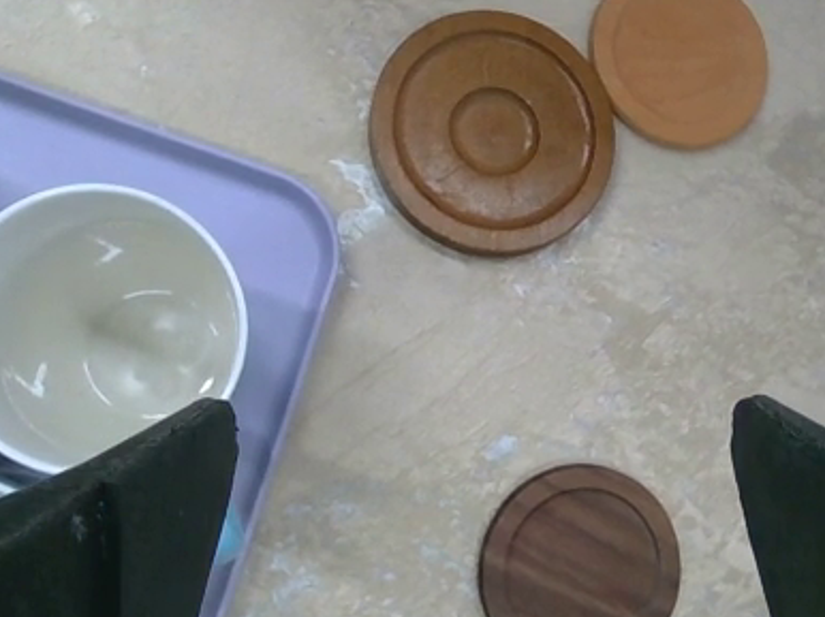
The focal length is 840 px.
Query: The dark coaster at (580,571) sits on which side of the fingers, left or right? Return JSON.
Result: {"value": "right"}
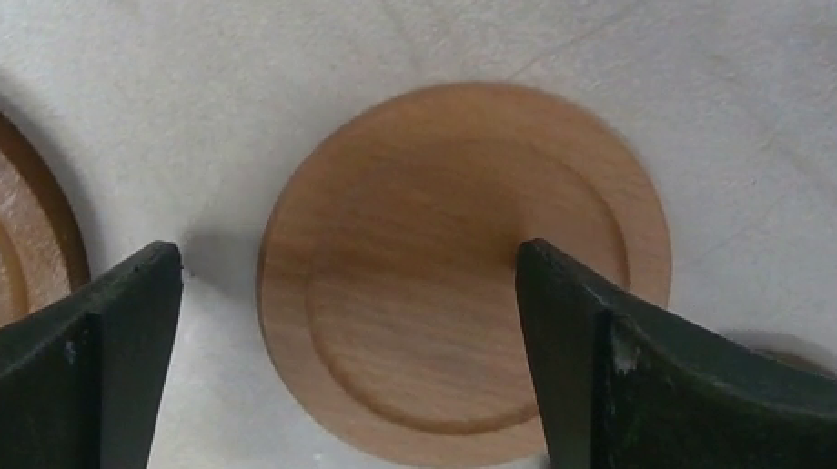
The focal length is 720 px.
Query: The light brown coaster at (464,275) sits on which side of the fingers, left or right? Return JSON.
Result: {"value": "right"}
